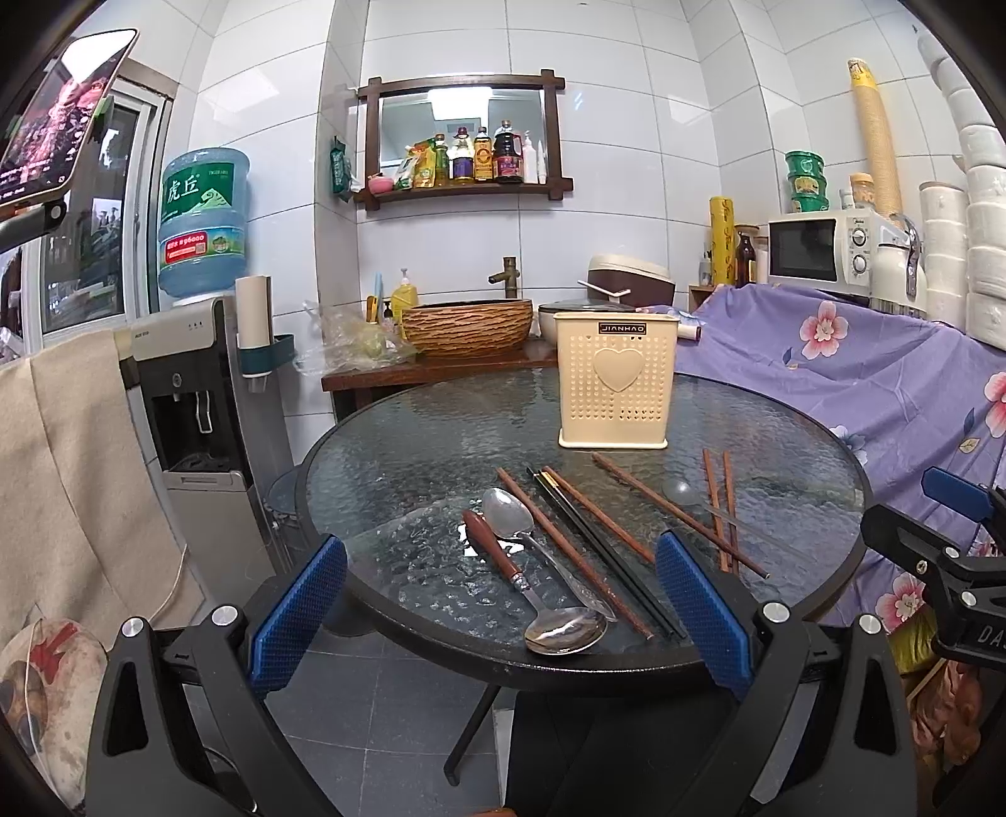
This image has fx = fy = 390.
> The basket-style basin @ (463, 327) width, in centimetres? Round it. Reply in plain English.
Width-wise, the basket-style basin @ (463, 327) comes in at 15 centimetres.
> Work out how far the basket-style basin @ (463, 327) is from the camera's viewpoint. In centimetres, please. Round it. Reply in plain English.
The distance between the lens and the basket-style basin @ (463, 327) is 97 centimetres.
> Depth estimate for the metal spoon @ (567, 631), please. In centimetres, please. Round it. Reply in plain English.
Along the camera's viewing axis, the metal spoon @ (567, 631) is 19 centimetres out.
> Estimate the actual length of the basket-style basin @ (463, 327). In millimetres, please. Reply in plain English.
At its longest, the basket-style basin @ (463, 327) measures roughly 349 millimetres.
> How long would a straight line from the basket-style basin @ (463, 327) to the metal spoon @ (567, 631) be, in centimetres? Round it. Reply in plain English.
distance from the basket-style basin @ (463, 327) to the metal spoon @ (567, 631) is roughly 87 centimetres
